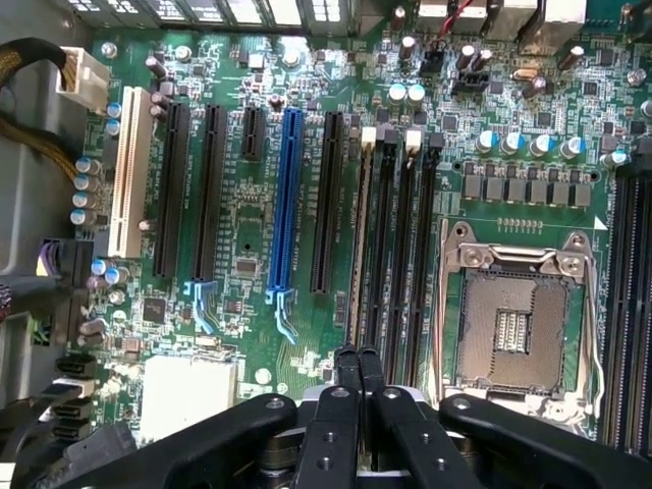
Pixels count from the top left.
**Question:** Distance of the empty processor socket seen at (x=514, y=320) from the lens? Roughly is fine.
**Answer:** 20 cm

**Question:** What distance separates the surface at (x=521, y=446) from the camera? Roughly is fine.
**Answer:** 9 cm

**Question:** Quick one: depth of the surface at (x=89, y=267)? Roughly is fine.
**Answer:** 21 cm

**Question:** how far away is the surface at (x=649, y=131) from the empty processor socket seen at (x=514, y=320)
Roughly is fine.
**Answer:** 11 cm

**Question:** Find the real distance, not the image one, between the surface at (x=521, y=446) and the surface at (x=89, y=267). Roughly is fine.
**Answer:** 21 cm

